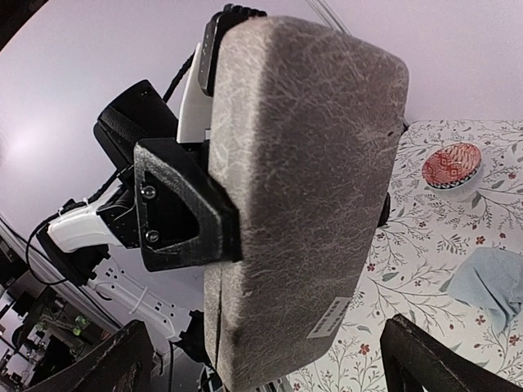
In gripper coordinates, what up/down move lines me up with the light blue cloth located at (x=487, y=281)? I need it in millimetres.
Down 142 mm.
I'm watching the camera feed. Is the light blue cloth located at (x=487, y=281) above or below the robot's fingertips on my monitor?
Above.
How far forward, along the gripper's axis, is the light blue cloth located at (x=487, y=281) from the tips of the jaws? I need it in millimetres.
143 mm.
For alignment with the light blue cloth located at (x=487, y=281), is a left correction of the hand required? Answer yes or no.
No.
